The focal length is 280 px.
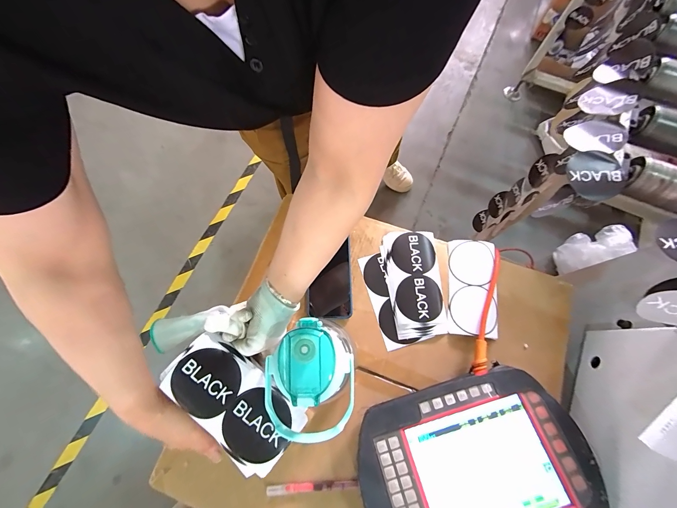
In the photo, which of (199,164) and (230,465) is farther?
(199,164)

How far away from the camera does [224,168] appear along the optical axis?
1277 millimetres

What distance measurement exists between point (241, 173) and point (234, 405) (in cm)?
112.0

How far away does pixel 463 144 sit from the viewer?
134.2 centimetres

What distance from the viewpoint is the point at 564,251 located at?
3.323 ft

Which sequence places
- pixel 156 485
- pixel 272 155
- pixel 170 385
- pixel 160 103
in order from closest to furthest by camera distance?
pixel 160 103 < pixel 170 385 < pixel 156 485 < pixel 272 155

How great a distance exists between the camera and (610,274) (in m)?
0.54

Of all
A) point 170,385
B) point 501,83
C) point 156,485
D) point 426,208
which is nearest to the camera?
point 170,385

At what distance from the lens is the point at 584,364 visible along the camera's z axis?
17.84 inches

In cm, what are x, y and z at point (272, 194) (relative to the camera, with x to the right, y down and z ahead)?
(-28.4, -25.7, 123.1)

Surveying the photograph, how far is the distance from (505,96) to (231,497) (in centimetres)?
176.1

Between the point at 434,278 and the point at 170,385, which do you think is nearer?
the point at 170,385

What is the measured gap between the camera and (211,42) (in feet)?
0.69

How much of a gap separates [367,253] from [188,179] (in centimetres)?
105.1

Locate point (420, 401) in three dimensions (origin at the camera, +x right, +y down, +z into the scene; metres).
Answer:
(0.111, 0.200, 0.387)

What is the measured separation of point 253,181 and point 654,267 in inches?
48.39

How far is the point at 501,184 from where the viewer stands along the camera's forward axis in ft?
3.99

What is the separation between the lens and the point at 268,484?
1.369 feet

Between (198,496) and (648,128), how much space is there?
88.8 cm

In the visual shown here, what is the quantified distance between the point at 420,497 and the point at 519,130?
4.923 ft

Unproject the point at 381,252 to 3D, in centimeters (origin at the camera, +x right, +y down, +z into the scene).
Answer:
(7.9, -0.2, 52.2)

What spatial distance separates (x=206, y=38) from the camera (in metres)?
0.21

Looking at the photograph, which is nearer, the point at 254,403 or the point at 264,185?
the point at 254,403
